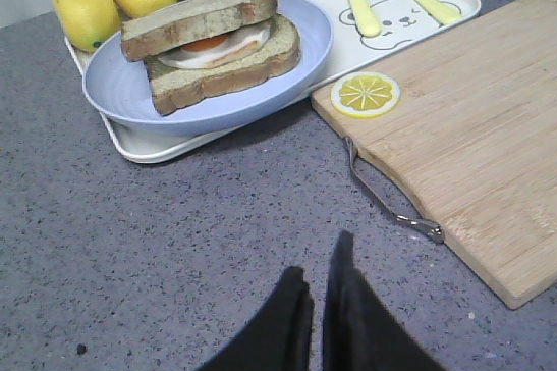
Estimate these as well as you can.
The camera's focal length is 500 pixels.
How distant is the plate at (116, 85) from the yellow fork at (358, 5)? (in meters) 0.257 meters
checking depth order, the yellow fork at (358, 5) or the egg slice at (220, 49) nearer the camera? the egg slice
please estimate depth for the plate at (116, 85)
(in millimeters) 468 millimeters
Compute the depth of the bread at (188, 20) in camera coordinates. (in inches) 16.3 inches
